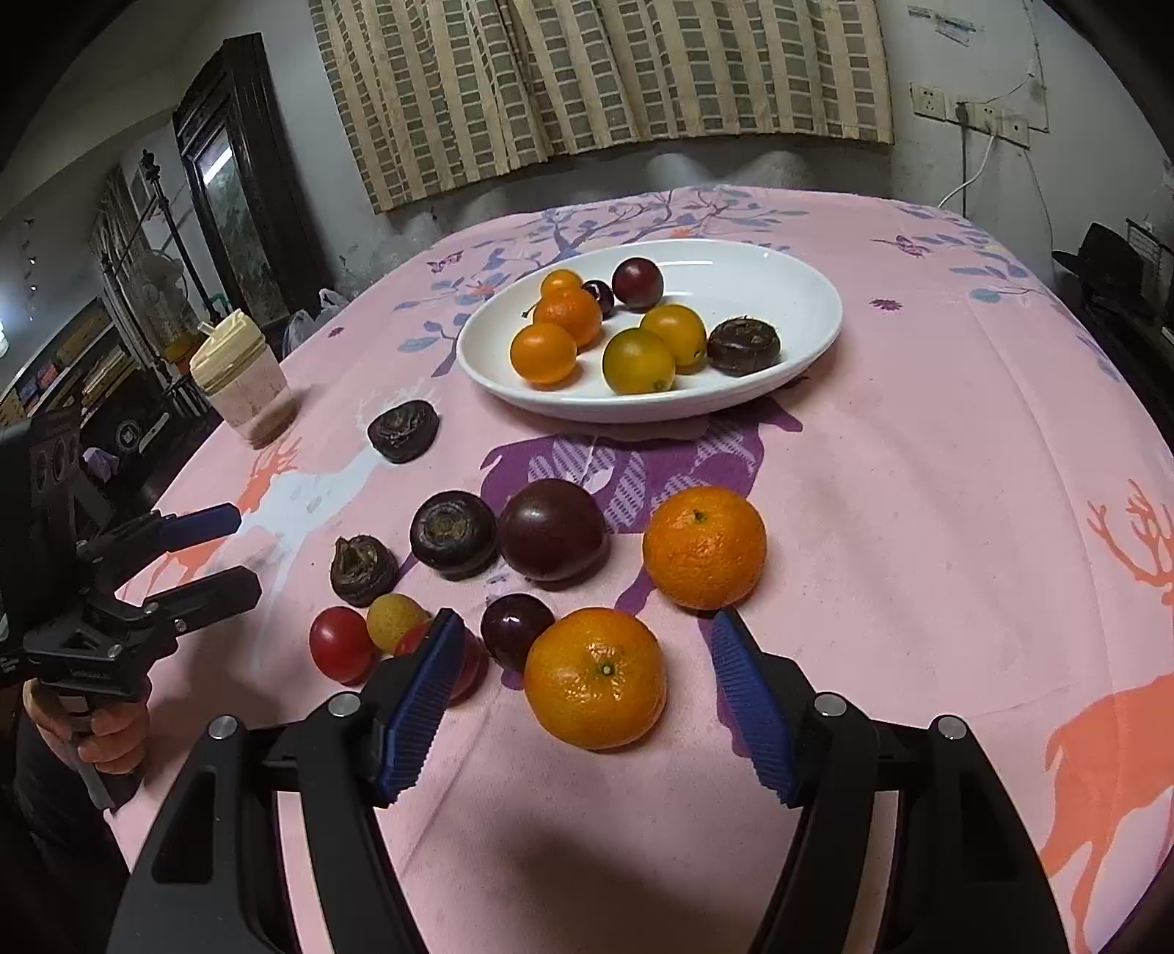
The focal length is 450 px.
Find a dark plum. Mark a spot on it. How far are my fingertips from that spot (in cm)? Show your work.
Where the fingertips would meet: pixel (593, 624), depth ~ 12.9 cm
Dark plum: pixel (555, 529), depth ~ 16.2 cm
Forward = object depth - fingertip depth = 16.2 - 12.9 = 3.3 cm
Right of the fingertips ~ -1.4 cm
Down from the fingertips ~ -2.6 cm
Straight-line distance = sqrt(forward**2 + right**2 + down**2) = sqrt(3.3**2 + (-1.4)**2 + (-2.6)**2) = 4.4 cm
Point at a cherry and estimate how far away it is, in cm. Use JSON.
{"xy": [516, 621], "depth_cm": 14.4}
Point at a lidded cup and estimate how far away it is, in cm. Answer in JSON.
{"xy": [243, 382], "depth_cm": 30.9}
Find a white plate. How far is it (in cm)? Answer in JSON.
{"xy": [800, 294], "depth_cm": 27.2}
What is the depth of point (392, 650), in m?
0.161
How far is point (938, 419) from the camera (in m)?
0.182
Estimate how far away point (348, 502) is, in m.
0.254
